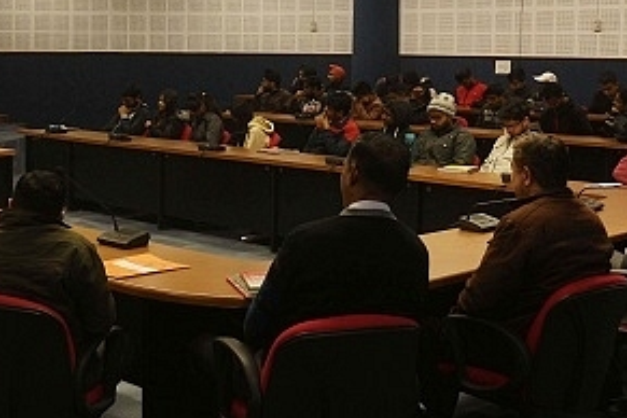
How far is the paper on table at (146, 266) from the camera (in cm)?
385.3
